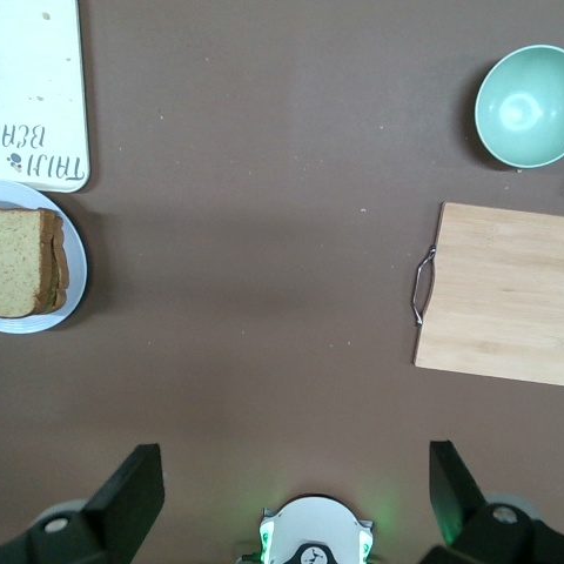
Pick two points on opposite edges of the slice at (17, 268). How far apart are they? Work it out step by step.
Real size ≈ 13.8 cm
Edges: (16, 210), (18, 316)
Size in the image = √((18 − 16)² + (316 − 210)²) = 106 px
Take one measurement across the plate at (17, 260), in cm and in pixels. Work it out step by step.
Real size ≈ 21.8 cm
Edges: (17, 183), (17, 333)
Size in the image = 333 − 183 = 150 px
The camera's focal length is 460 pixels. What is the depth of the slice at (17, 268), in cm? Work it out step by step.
Depth = focal length × real size / size in the image = 460 × 13.8 / 106 = 59.9 cm
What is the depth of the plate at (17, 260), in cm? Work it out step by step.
Depth = focal length × real size / size in the image = 460 × 21.8 / 150 = 66.9 cm
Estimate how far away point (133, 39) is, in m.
0.575
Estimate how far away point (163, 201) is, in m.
0.629
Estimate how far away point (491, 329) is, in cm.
63.9
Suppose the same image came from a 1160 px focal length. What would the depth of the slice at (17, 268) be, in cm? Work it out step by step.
Depth = focal length × real size / size in the image = 1160 × 13.8 / 106 = 151.0 cm
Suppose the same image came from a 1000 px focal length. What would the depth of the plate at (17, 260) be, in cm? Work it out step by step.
Depth = focal length × real size / size in the image = 1000 × 21.8 / 150 = 145.3 cm
